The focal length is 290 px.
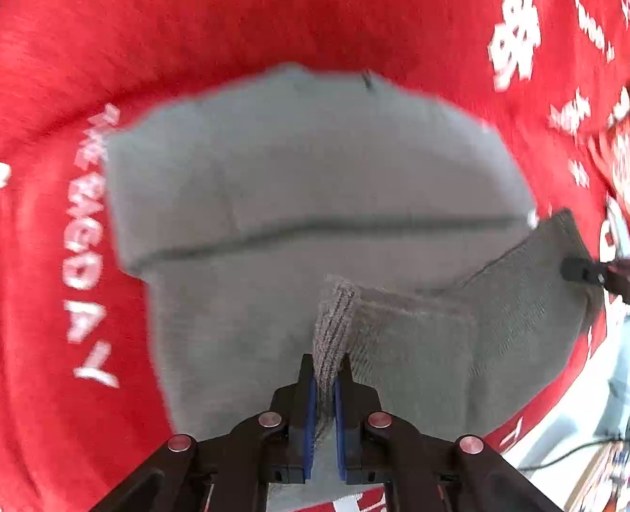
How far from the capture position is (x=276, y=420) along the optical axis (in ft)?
0.253

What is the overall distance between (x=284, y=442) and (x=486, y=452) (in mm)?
58

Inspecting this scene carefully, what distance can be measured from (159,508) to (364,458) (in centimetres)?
5.5

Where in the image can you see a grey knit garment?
(315, 190)

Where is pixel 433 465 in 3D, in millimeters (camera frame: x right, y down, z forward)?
(32, 55, 59)

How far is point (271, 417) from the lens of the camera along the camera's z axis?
7.8 cm

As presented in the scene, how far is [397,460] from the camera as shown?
0.058 metres

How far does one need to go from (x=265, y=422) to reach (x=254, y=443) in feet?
0.034

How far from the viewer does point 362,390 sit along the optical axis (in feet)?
0.313

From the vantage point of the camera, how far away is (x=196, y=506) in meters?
0.051

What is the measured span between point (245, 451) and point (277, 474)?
1.1 centimetres

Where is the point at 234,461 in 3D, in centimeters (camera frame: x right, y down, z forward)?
(-2.1, 5.0, 5.8)

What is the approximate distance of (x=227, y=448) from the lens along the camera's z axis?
6.3 centimetres

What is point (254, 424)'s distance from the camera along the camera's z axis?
0.074m

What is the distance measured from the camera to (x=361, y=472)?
61mm
